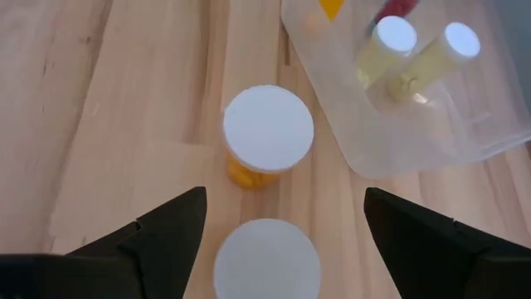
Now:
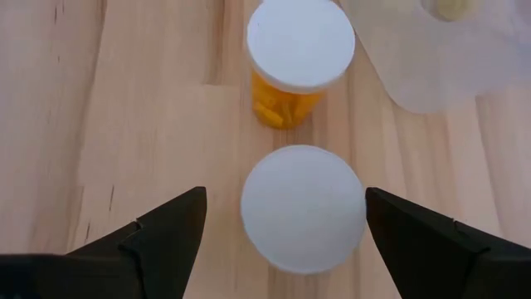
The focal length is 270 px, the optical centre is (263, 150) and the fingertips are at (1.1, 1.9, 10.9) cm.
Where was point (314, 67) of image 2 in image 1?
[279, 153]
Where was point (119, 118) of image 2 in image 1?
[98, 169]
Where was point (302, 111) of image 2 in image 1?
[269, 177]
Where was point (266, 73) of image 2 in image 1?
[239, 156]
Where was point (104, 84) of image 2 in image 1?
[86, 136]
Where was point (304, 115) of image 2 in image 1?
[272, 180]
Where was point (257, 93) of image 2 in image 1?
[230, 161]
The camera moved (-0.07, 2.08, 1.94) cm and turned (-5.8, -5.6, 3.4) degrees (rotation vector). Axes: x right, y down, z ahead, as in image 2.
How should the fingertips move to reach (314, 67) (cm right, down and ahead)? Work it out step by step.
Same point in image 1: (279, 153)
Lens distortion: small
Corrected for the turn = (279, 153) rotated by (5.8, 5.6, -3.4) degrees = (305, 124)
Parallax in y = 124 - 67 = 57 px
Pixels from centre = 124 - 150 = -26 px
Depth = (focal length * move down - pixels from centre * move ahead) / parallax = (270 * 2.08 - (-26) * 1.94) / 57 = (561.6 - (-50.44)) / 57 = 612.04 / 57 = 10.7 cm
Right of the camera = (x - centre x) * depth / focal length = (314 - 263) * 10.7 / 270 = 2.0 cm
Down from the camera = (y - centre y) * depth / focal length = (67 - 150) * 10.7 / 270 = -3.3 cm
From the fingertips = (right, down, depth) - fingertips = (2.0, -3.3, 10.7) - (1.1, 1.9, 10.9) = (0.9, -5.2, -0.2) cm
If I closed now, would that point be between the fingertips? no
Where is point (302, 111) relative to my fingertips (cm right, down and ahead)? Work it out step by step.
Same point in image 1: (269, 177)
Lens distortion: small
Corrected for the turn = (269, 177) rotated by (5.8, 5.6, -3.4) degrees = (296, 148)
Parallax in y = 148 - 111 = 37 px
Pixels from centre = 148 - 150 = -2 px
Depth = (focal length * move down - pixels from centre * move ahead) / parallax = (270 * 2.08 - (-2) * 1.94) / 37 = (561.6 - (-3.88)) / 37 = 565.48 / 37 = 15.3 cm
Right of the camera = (x - centre x) * depth / focal length = (302 - 263) * 15.3 / 270 = 2.2 cm
Down from the camera = (y - centre y) * depth / focal length = (111 - 150) * 15.3 / 270 = -2.2 cm
From the fingertips = (right, down, depth) - fingertips = (2.2, -2.2, 15.3) - (1.1, 1.9, 10.9) = (1.1, -4.1, 4.4) cm
If I closed now, would that point be between the fingertips? no
